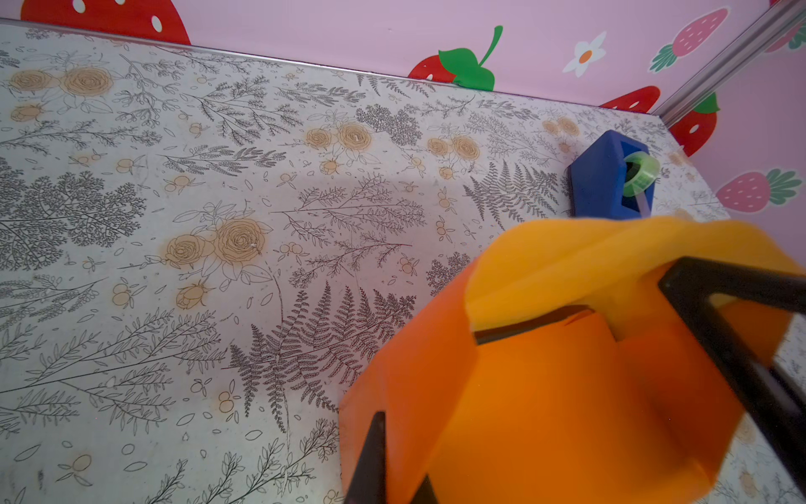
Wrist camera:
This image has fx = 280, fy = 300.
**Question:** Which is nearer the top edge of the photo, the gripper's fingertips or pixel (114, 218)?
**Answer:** pixel (114, 218)

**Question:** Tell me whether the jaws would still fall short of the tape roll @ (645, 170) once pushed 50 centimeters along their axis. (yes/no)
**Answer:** no

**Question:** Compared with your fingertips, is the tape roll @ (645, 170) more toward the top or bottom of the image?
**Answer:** top

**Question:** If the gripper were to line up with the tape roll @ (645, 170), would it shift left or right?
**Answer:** right

